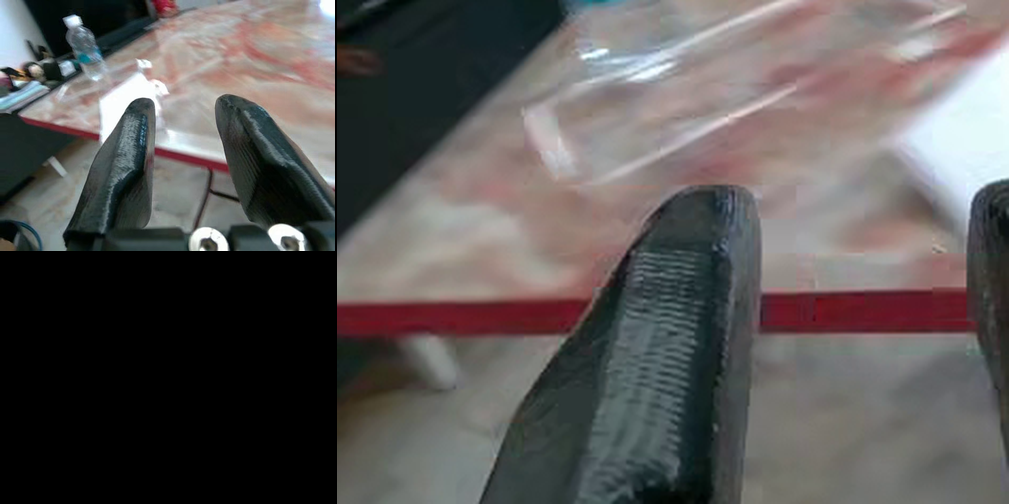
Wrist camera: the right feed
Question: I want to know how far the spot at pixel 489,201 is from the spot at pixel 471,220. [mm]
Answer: 12 mm.

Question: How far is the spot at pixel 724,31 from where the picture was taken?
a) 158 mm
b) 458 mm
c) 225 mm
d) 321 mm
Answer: b

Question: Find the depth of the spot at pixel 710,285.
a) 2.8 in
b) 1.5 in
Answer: a

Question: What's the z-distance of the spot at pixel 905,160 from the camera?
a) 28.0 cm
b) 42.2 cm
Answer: a

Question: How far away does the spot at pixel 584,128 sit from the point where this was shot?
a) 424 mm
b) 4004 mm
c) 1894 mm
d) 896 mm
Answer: a

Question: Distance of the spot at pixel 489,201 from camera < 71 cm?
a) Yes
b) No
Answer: a

